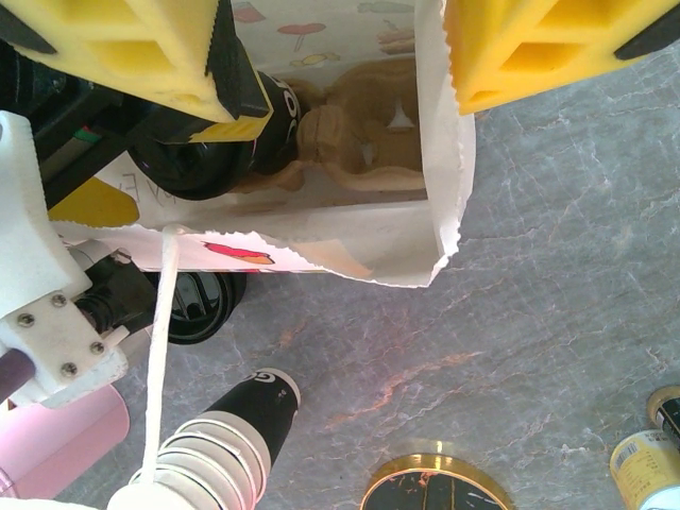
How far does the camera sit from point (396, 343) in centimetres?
38.8 cm
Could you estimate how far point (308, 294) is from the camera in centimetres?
40.0 cm
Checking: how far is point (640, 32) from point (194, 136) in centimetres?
13.5 cm
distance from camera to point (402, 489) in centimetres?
40.3 cm
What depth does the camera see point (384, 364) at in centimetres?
39.7 cm
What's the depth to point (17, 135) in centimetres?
11.7 cm
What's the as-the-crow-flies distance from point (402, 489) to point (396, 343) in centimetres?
14.7 cm
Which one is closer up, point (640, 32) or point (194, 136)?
Point (640, 32)
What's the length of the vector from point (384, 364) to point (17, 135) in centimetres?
33.8 cm
